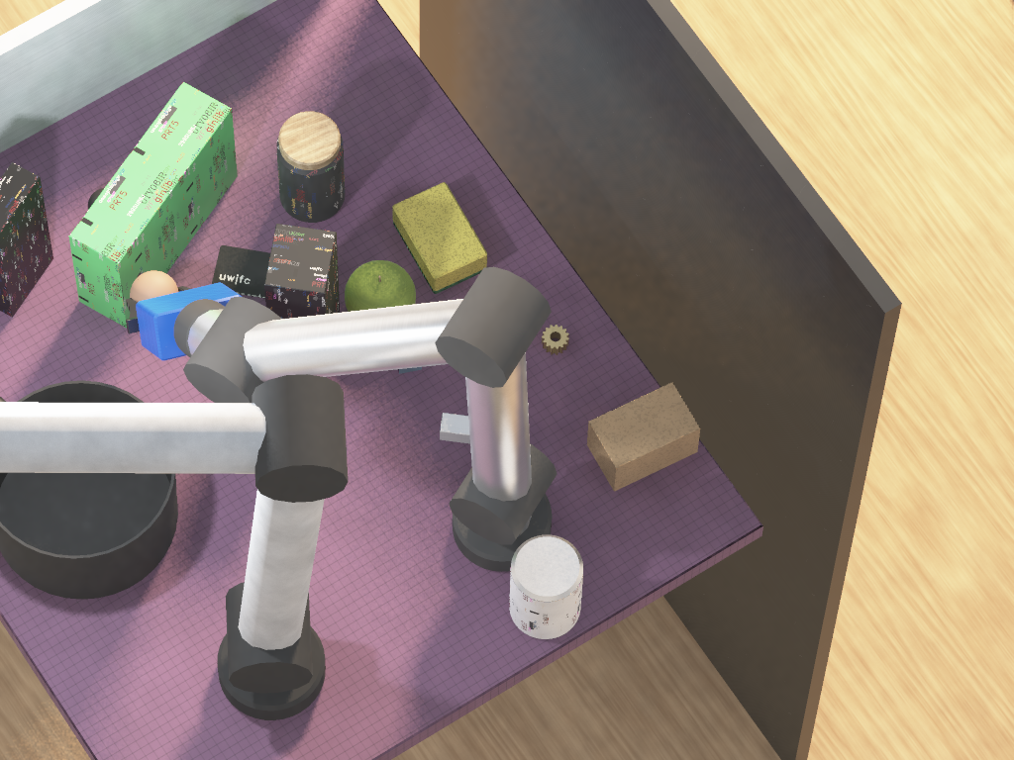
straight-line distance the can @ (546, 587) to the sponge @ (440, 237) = 0.45 m.
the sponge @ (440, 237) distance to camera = 4.92 m.
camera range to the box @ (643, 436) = 4.80 m.
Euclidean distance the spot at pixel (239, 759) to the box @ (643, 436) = 0.54 m.
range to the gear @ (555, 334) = 4.91 m.
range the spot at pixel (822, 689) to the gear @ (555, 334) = 0.95 m.
